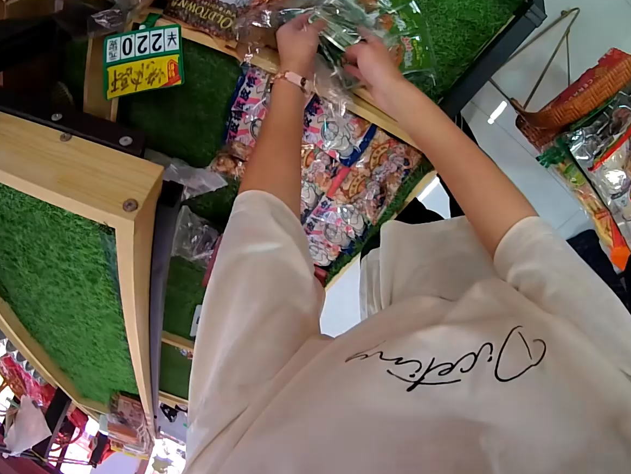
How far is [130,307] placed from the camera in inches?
11.45

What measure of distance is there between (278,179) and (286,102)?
0.10m

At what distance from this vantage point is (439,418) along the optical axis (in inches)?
7.50

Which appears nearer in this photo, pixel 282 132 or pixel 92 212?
pixel 92 212

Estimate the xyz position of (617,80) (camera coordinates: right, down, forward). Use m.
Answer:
(0.528, -0.302, 0.359)

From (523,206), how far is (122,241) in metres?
0.35

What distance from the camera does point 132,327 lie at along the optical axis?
32.8 centimetres

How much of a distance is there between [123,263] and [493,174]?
1.126 ft

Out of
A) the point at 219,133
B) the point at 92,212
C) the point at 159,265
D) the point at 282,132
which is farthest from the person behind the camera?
the point at 219,133

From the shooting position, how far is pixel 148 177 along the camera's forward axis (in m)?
0.23

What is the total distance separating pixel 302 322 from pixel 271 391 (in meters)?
0.09

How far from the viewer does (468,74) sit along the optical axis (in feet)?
1.46

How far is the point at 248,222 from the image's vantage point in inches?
11.93

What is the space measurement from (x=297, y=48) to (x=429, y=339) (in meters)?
0.38

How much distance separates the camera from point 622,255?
23.04 inches

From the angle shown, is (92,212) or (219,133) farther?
(219,133)

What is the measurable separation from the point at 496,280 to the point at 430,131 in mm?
170

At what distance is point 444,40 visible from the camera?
489 millimetres

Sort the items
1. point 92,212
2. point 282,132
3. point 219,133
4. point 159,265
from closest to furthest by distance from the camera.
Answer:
point 92,212 < point 159,265 < point 282,132 < point 219,133

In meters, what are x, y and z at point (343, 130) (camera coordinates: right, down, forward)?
(0.046, -0.183, 0.552)

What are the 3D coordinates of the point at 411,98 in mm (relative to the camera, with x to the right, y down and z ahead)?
(104, -157, 340)

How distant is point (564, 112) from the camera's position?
0.47 meters
